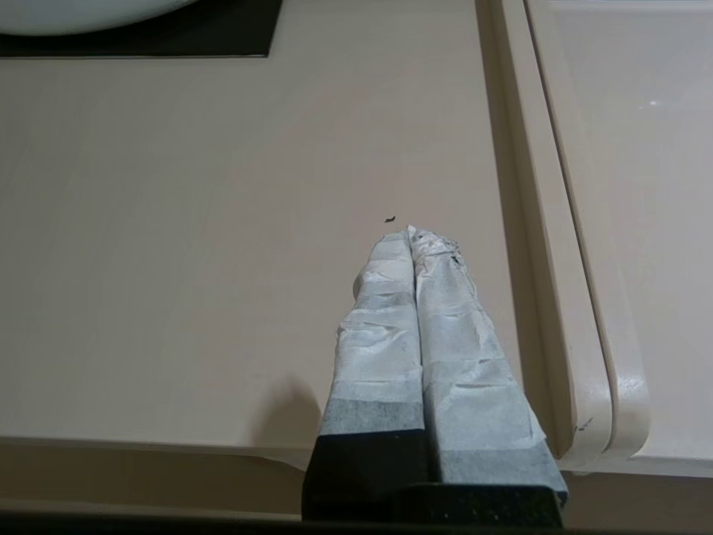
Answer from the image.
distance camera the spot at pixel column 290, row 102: 0.328 meters.
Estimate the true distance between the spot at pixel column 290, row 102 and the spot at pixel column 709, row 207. 0.272 meters.
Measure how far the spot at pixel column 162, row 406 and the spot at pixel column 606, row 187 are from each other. 0.275 meters.
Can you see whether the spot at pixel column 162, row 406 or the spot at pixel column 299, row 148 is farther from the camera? The spot at pixel column 299, row 148.
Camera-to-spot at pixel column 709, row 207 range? 0.267 meters.
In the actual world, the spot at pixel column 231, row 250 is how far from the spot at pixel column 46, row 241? 0.112 meters.
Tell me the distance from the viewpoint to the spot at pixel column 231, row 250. 0.272 meters.
